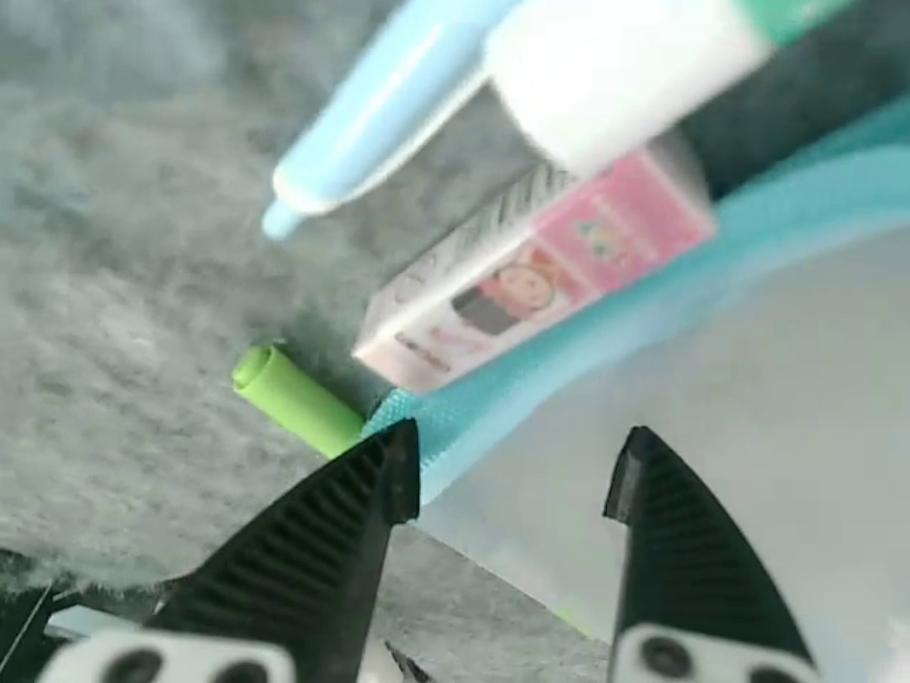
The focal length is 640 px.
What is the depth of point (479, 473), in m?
0.151
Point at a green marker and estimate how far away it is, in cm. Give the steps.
Position in the image: (266, 377)
Endpoints: (279, 425), (314, 381)
Apparent span = sqrt((314 - 279)^2 + (425 - 381)^2) = 56 px
Actual span ≈ 1.1 cm
Distance = focal length * actual span / apparent span = 640 * 1.1 / 56 = 12.6 cm
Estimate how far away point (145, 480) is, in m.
0.180
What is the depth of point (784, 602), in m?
0.084
